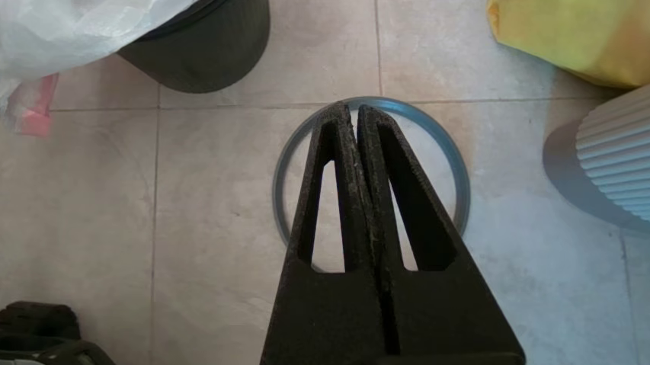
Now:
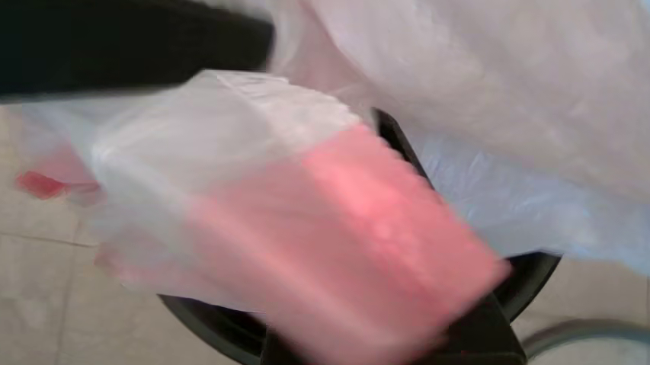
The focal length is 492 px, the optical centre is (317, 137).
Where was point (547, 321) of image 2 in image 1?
[320, 108]
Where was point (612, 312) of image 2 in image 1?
[360, 96]
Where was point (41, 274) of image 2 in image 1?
out of view
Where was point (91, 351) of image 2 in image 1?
out of view
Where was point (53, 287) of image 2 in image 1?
out of view
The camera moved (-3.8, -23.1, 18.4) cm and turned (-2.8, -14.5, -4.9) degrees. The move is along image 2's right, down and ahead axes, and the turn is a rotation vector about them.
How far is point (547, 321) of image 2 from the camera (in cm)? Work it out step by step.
Same point in image 1: (320, 108)
Lens distortion: small
Without the rotation = (320, 108) rotated by (2.8, 14.5, 4.9) degrees = (451, 88)
Parallax in y = 88 - 321 = -233 px
Pixels from centre = 88 - 137 = -49 px
Depth = (focal length · move down - pixels from centre · move ahead) / parallax = (492 · (-23.1) - (-49) · 18.4) / (-233) = (-11365.2 - (-901.6)) / (-233) = -10463.6 / (-233) = 44.9 cm
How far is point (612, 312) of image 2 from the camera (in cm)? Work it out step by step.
Same point in image 1: (360, 96)
Lens distortion: small
Without the rotation = (360, 96) rotated by (2.8, 14.5, 4.9) degrees = (496, 78)
Parallax in y = 78 - 312 = -234 px
Pixels from centre = 78 - 137 = -59 px
Depth = (focal length · move down - pixels from centre · move ahead) / parallax = (492 · (-23.1) - (-59) · 18.4) / (-234) = (-11365.2 - (-1085.6)) / (-234) = -10279.6 / (-234) = 43.9 cm
